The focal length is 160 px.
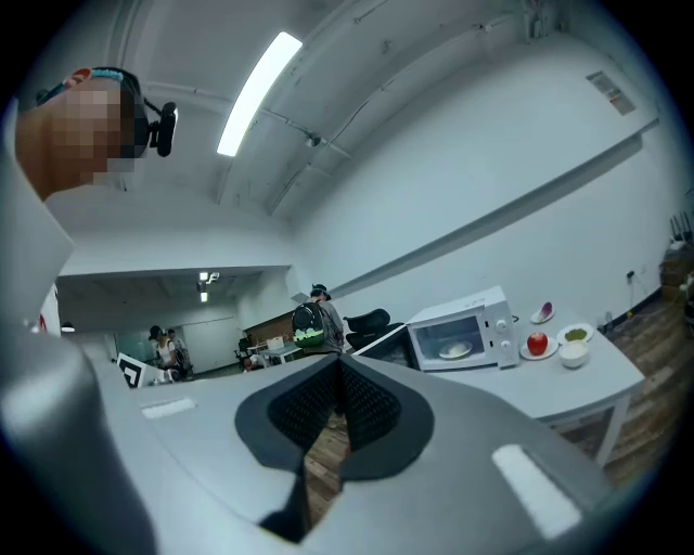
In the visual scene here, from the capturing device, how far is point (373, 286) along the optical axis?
6.938ft

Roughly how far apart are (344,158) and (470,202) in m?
1.76

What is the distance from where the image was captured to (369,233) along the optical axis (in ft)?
6.34

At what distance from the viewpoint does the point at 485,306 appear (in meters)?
0.45

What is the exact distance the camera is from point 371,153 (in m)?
1.81

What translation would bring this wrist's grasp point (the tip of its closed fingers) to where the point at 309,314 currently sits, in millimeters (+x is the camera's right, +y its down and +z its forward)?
(-313, 307, 1312)

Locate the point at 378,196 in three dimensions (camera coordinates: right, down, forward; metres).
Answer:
(0.392, -0.914, 1.800)

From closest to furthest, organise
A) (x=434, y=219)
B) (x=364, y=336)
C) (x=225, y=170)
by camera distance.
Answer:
(x=364, y=336) < (x=434, y=219) < (x=225, y=170)

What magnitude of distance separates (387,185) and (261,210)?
220.8cm

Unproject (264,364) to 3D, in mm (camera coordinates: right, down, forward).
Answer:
(-1676, 1859, 2926)

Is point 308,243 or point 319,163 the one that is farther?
point 308,243

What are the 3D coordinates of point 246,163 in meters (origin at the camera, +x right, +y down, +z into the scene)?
(-1.280, -1.444, 1.693)

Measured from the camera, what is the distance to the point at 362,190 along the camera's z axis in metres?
1.94

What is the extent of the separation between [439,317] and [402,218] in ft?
4.32

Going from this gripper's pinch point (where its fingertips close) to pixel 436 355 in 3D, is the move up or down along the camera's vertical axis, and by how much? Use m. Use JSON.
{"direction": "down", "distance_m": 0.331}

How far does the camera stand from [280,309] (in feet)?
11.95

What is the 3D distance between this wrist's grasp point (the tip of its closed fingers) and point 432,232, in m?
1.66

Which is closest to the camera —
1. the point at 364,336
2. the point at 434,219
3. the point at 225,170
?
the point at 364,336

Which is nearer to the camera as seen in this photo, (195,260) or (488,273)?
(488,273)

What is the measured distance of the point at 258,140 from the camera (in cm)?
147.9

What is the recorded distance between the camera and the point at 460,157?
117.6cm

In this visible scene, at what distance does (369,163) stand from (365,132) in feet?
1.48

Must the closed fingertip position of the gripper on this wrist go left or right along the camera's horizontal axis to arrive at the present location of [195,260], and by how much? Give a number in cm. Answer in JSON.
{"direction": "left", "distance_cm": 192.6}

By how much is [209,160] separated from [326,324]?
257.3 cm

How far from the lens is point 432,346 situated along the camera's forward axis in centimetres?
78.0

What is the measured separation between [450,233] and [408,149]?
3.488 ft

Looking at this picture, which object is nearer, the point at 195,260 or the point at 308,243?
the point at 195,260
